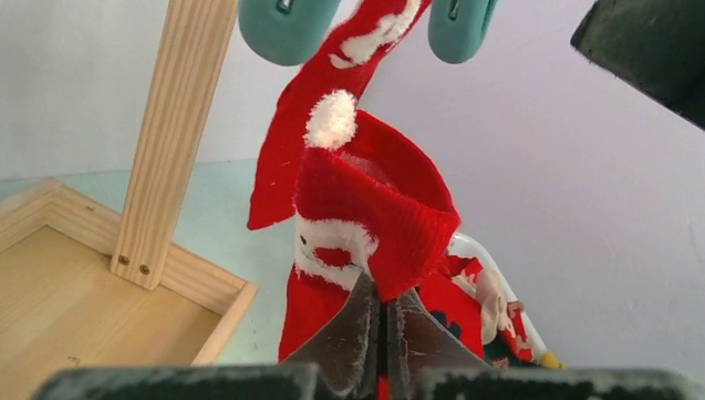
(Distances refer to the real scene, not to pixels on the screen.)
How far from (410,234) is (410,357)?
3.4 centimetres

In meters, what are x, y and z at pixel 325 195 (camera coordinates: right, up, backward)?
(-0.006, 0.001, -0.121)

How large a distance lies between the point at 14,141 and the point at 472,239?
590 mm

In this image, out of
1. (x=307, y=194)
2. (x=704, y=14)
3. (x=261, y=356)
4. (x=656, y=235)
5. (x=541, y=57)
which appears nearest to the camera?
(x=307, y=194)

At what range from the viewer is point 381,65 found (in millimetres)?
866

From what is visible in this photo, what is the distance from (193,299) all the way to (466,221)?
480mm

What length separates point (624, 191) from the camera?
67.0cm

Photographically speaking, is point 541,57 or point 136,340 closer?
point 136,340

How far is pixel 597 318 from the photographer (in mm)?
712

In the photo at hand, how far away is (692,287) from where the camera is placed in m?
0.64

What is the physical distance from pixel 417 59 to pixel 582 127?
0.980 feet

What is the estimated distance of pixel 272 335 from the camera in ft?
1.75

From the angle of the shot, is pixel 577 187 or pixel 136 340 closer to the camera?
pixel 136 340

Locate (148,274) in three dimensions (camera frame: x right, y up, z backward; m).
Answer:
(-0.203, -0.075, -0.491)

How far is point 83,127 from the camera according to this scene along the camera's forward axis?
1.867 feet

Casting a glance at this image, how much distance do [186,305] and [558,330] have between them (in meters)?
0.58

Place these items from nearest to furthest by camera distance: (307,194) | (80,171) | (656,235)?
1. (307,194)
2. (80,171)
3. (656,235)

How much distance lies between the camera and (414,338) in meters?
0.09

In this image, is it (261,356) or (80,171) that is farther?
(80,171)

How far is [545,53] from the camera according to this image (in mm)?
709

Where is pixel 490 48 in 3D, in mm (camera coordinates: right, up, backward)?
(221, 241, -753)

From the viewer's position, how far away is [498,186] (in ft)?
2.54

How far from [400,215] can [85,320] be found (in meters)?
0.43
